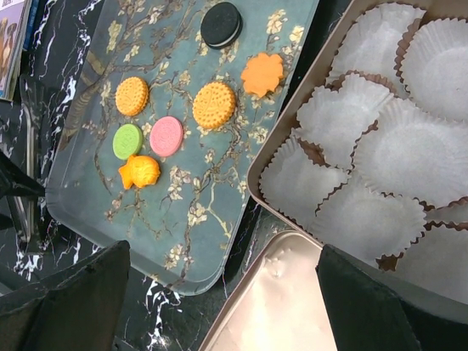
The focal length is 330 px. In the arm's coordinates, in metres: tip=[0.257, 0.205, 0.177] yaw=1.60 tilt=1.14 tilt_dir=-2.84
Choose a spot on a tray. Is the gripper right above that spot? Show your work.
Tray: at (178, 223)
Where the gripper would land: (318, 260)
Error right in the image ~ -0.146 m
Error up in the image ~ 0.044 m
Image right, in the arm's axes = (cos(yaw), sin(yaw)) = (cos(1.60), sin(1.60)) = (-0.029, 1.000)
Image up, in the arm's axes = (-sin(yaw), cos(yaw)) = (-1.000, -0.029)
Move = error right * image right + error up * image up = -0.146 * (-0.029, 1.000) + 0.044 * (-1.000, -0.029) = (-0.040, -0.147) m
New position = tip + move = (0.257, 0.205) + (-0.040, -0.147) = (0.217, 0.058) m
Length of the move = sqrt((-0.040)**2 + (-0.147)**2) = 0.152 m
Lined up (within 0.02 m)? 0.152 >= 0.02, so no
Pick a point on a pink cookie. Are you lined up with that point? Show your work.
Pink cookie: at (166, 132)
Where the gripper would land: (318, 260)
Error right in the image ~ -0.154 m
Error up in the image ~ 0.146 m
Image right, in the arm's axes = (cos(yaw), sin(yaw)) = (cos(1.60), sin(1.60)) = (-0.029, 1.000)
Image up, in the arm's axes = (-sin(yaw), cos(yaw)) = (-1.000, -0.029)
Move = error right * image right + error up * image up = -0.154 * (-0.029, 1.000) + 0.146 * (-1.000, -0.029) = (-0.142, -0.158) m
New position = tip + move = (0.257, 0.205) + (-0.142, -0.158) = (0.115, 0.047) m
Length of the move = sqrt((-0.142)**2 + (-0.158)**2) = 0.212 m
Lined up (within 0.02 m)? 0.212 >= 0.02, so no
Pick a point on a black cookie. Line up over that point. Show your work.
Black cookie: at (222, 25)
Where the gripper would land: (318, 260)
Error right in the image ~ -0.077 m
Error up in the image ~ 0.244 m
Image right, in the arm's axes = (cos(yaw), sin(yaw)) = (cos(1.60), sin(1.60)) = (-0.029, 1.000)
Image up, in the arm's axes = (-sin(yaw), cos(yaw)) = (-1.000, -0.029)
Move = error right * image right + error up * image up = -0.077 * (-0.029, 1.000) + 0.244 * (-1.000, -0.029) = (-0.242, -0.084) m
New position = tip + move = (0.257, 0.205) + (-0.242, -0.084) = (0.015, 0.121) m
Length of the move = sqrt((-0.242)**2 + (-0.084)**2) = 0.256 m
Already lined up (within 0.02 m)? 0.256 >= 0.02, so no
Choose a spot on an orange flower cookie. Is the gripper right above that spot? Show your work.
Orange flower cookie: at (214, 105)
Where the gripper would land: (318, 260)
Error right in the image ~ -0.088 m
Error up in the image ~ 0.157 m
Image right, in the arm's axes = (cos(yaw), sin(yaw)) = (cos(1.60), sin(1.60)) = (-0.029, 1.000)
Image up, in the arm's axes = (-sin(yaw), cos(yaw)) = (-1.000, -0.029)
Move = error right * image right + error up * image up = -0.088 * (-0.029, 1.000) + 0.157 * (-1.000, -0.029) = (-0.154, -0.093) m
New position = tip + move = (0.257, 0.205) + (-0.154, -0.093) = (0.103, 0.112) m
Length of the move = sqrt((-0.154)**2 + (-0.093)**2) = 0.180 m
Lined up (within 0.02 m)? 0.180 >= 0.02, so no
